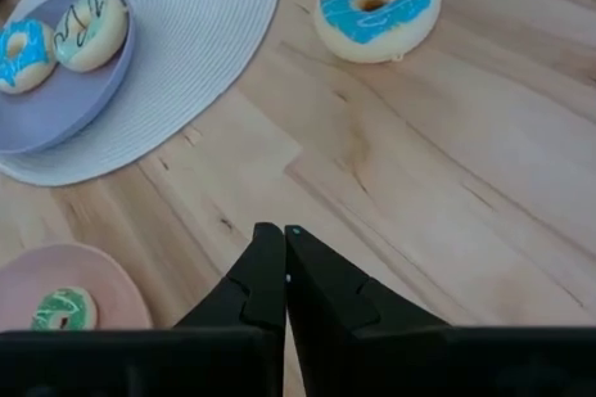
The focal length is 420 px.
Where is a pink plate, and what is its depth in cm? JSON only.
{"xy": [57, 266], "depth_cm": 30.8}
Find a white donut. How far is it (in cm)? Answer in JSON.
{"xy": [91, 28], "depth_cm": 37.7}
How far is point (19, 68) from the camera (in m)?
0.408
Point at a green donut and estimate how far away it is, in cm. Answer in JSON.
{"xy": [66, 311], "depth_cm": 27.8}
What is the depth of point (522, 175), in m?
0.224
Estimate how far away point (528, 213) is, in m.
0.215
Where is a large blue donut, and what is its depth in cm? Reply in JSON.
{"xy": [362, 25], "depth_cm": 27.0}
